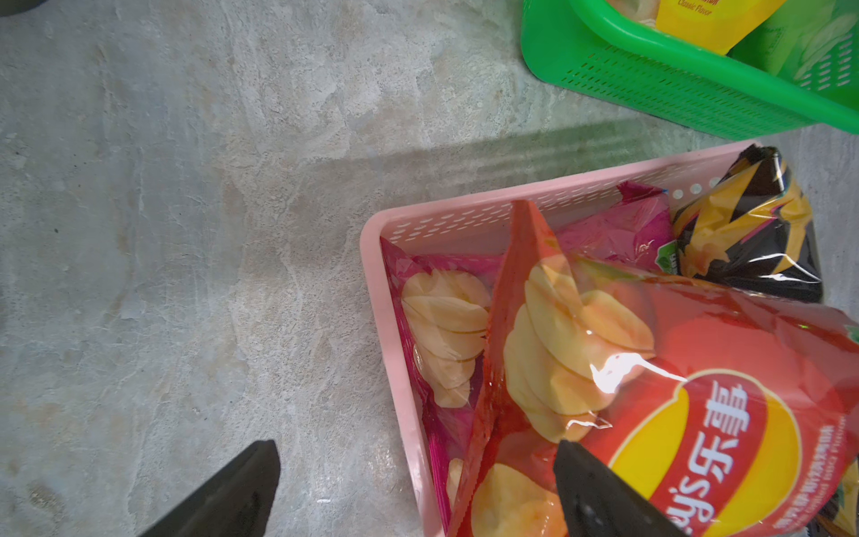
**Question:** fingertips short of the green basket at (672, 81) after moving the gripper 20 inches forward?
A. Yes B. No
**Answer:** B

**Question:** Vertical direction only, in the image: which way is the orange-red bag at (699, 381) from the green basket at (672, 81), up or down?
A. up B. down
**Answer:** B

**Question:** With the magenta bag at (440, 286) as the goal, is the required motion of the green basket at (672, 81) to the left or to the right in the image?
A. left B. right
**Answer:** A

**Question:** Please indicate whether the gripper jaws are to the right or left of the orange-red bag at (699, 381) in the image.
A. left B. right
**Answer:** A

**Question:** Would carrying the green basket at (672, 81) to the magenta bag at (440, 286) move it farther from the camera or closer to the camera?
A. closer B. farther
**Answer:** A

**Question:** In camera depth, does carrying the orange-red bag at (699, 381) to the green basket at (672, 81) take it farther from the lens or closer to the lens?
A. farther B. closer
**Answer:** A

